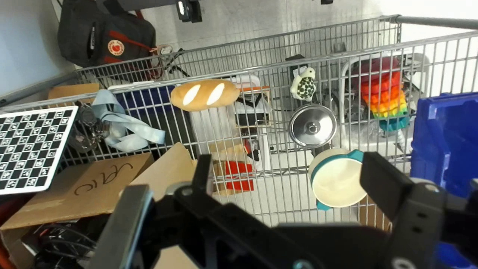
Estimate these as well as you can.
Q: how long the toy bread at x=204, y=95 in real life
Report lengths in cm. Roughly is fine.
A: about 14 cm
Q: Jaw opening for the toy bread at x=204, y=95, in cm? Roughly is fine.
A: about 6 cm
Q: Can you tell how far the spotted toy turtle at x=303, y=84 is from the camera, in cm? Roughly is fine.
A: about 55 cm
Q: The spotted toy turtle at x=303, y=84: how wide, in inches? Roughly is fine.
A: about 2 in
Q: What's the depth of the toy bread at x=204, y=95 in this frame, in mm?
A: about 543 mm
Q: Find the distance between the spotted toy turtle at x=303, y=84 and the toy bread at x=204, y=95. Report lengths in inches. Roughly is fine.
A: about 8 in
